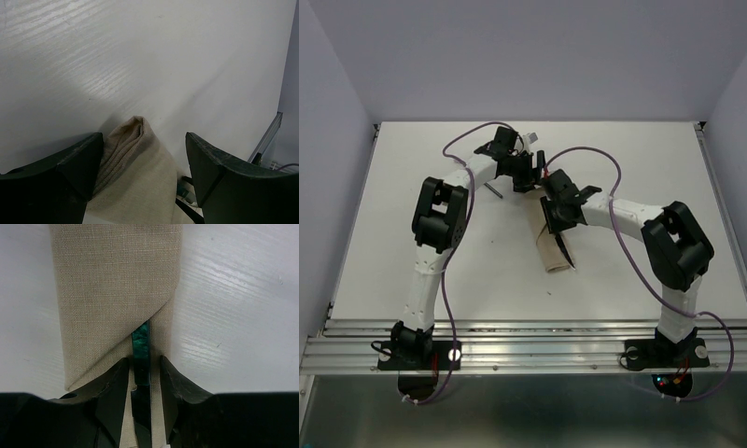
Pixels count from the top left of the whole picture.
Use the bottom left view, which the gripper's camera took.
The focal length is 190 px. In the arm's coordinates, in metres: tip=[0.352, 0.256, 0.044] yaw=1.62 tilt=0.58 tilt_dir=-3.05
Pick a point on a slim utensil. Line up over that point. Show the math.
Slim utensil: at (140, 343)
Spot straight below the gripper: (144, 361)
Offset right in the image ≈ -0.002 m
Offset up in the image ≈ 0.016 m
Image right, in the arm's axes = (cos(yaw), sin(yaw)) = (cos(1.62), sin(1.62)) = (-0.049, 0.999)
Image up, in the arm's axes = (-sin(yaw), cos(yaw)) = (-0.999, -0.049)
Move = offset right × image right + offset up × image up = -0.002 × (-0.049, 0.999) + 0.016 × (-0.999, -0.049) = (-0.016, -0.003) m
New position = tip + move = (0.352, 0.256) + (-0.016, -0.003) = (0.336, 0.253) m
Distance to move = √((-0.016)² + (-0.003)²) = 0.016 m
Lined up before the move (within 0.02 m)? 0.016 < 0.02, so yes
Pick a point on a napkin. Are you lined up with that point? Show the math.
Napkin: at (112, 280)
Spot straight below the gripper: (144, 361)
Offset right in the image ≈ -0.020 m
Offset up in the image ≈ 0.062 m
Image right, in the arm's axes = (cos(yaw), sin(yaw)) = (cos(1.62), sin(1.62)) = (-0.049, 0.999)
Image up, in the arm's axes = (-sin(yaw), cos(yaw)) = (-0.999, -0.049)
Move = offset right × image right + offset up × image up = -0.020 × (-0.049, 0.999) + 0.062 × (-0.999, -0.049) = (-0.061, -0.023) m
New position = tip + move = (0.352, 0.256) + (-0.061, -0.023) = (0.291, 0.233) m
Distance to move = √((-0.061)² + (-0.023)²) = 0.065 m
Lined up (within 0.02 m)? 0.065 ≥ 0.02, so no
